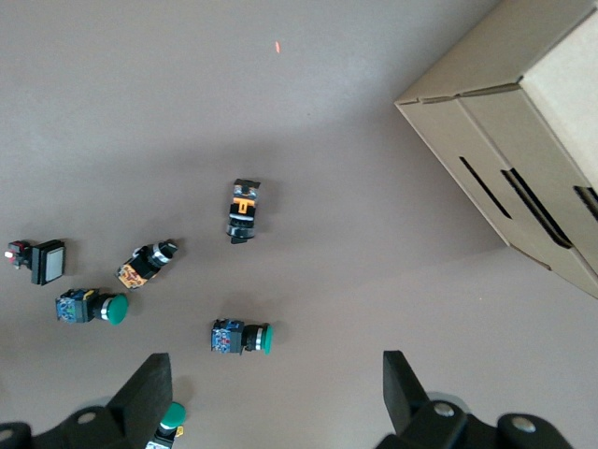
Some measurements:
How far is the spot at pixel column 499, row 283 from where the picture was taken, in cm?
I'd estimate 48.6 cm.

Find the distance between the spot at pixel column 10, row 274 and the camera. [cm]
It's roughly 47.0 cm from the lens.

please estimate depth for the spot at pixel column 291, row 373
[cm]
Approximately 52.2 cm.

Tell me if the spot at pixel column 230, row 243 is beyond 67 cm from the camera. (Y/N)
N

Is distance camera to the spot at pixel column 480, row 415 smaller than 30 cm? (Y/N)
N

